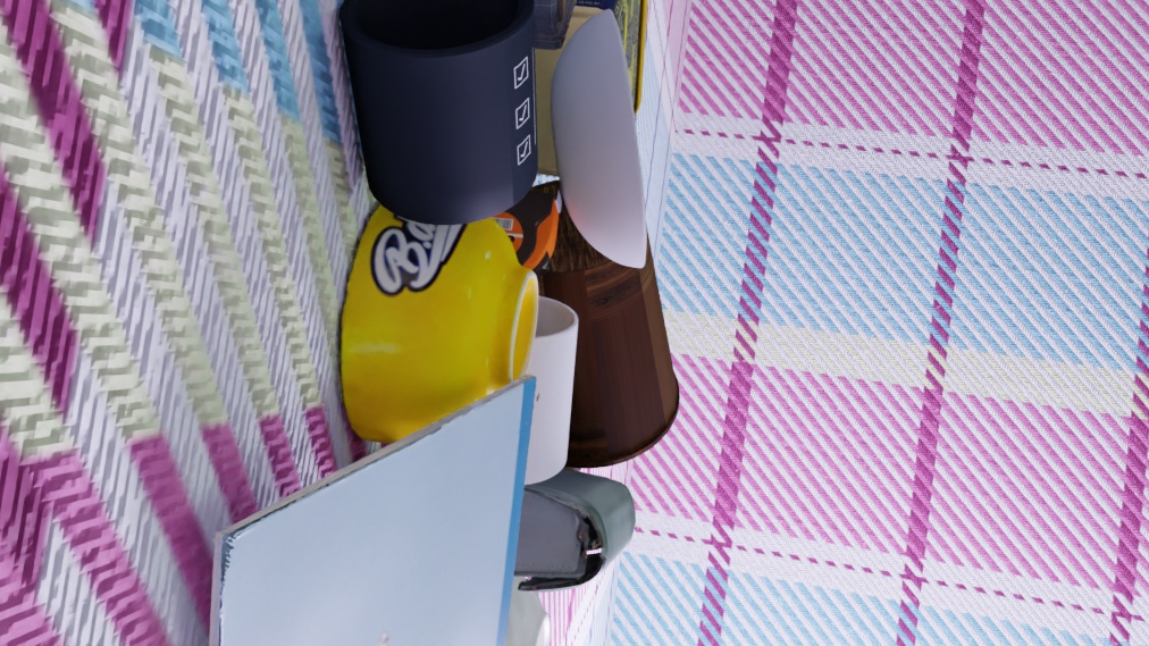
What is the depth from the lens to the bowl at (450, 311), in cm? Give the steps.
Opposite edges: (383, 205), (383, 445)
Physical span parallel to the image plane ≈ 10.9 cm
Apparent span = 445 - 205 = 240 px
Focal length ≈ 1040 px
Depth = focal length · physical span / apparent span = 1040 · 10.9 / 240 = 47.2 cm
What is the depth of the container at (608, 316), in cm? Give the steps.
Opposite edges: (563, 207), (603, 467)
Physical span parallel to the image plane ≈ 18.3 cm
Apparent span = √((603 - 563)² + (467 - 207)²) = 263 px
Depth = focal length · physical span / apparent span = 1040 · 18.3 / 263 = 72.4 cm
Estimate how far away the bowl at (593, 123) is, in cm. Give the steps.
Opposite edges: (597, 14), (628, 267)
Physical span parallel to the image plane ≈ 14.8 cm
Apparent span = √((628 - 597)² + (267 - 14)²) = 255 px
Depth = focal length · physical span / apparent span = 1040 · 14.8 / 255 = 60.4 cm
